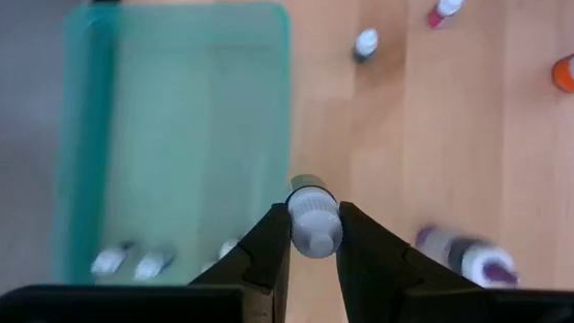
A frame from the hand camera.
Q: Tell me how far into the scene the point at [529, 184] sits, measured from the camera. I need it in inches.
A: 12.2
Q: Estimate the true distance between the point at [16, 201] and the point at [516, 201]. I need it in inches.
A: 49.7
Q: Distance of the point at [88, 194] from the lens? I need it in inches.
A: 11.7
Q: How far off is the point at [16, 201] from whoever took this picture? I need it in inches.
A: 39.7
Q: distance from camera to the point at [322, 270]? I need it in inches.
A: 12.3
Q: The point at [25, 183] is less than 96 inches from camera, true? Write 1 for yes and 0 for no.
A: 1
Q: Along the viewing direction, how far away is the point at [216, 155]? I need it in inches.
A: 12.7
